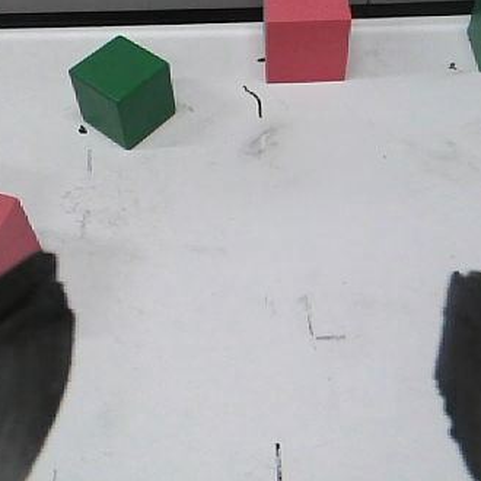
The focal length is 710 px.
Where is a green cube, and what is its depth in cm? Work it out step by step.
Location: (121, 85)
Edge pixels: (95, 51), (155, 128)
Span in pixels = √((155 - 95)² + (128 - 51)²) = 98 px
Physical span ≈ 6.6 cm
Depth = focal length · physical span / span in pixels = 710 · 6.6 / 98 = 47.8 cm
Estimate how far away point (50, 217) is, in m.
0.46
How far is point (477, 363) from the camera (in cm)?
10.2
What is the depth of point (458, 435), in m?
0.10
